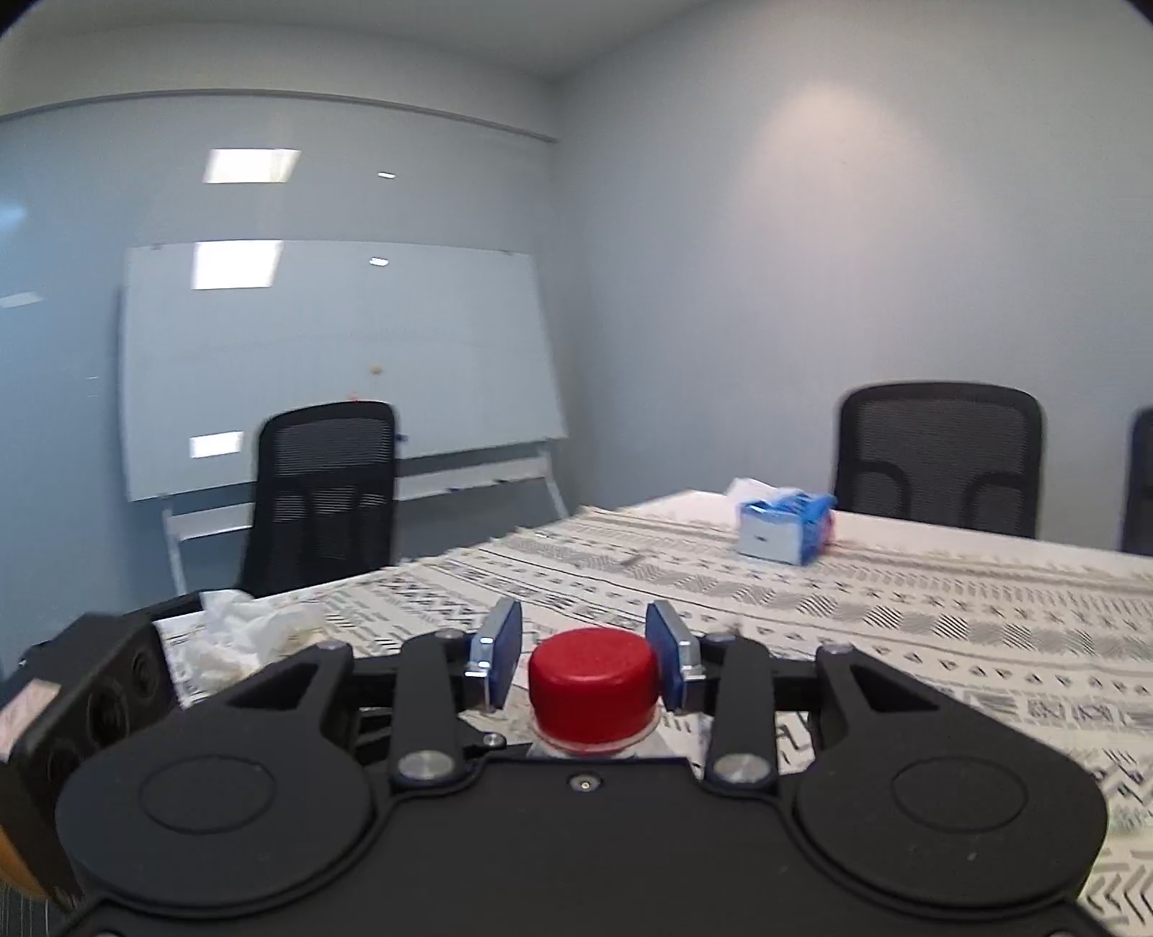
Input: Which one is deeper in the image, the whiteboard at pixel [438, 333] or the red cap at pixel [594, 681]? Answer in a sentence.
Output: Of the red cap at pixel [594, 681] and the whiteboard at pixel [438, 333], the one sitting further away is the whiteboard.
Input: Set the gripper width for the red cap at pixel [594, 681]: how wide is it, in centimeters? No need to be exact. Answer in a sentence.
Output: The red cap at pixel [594, 681] has a width of 3 cm.
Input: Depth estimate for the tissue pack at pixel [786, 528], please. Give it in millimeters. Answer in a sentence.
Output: From the viewpoint of this photo, the tissue pack at pixel [786, 528] is 710 mm away.
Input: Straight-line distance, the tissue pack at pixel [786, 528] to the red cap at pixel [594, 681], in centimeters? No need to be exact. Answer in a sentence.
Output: The segment joining the tissue pack at pixel [786, 528] and the red cap at pixel [594, 681] has a length of 66 cm.
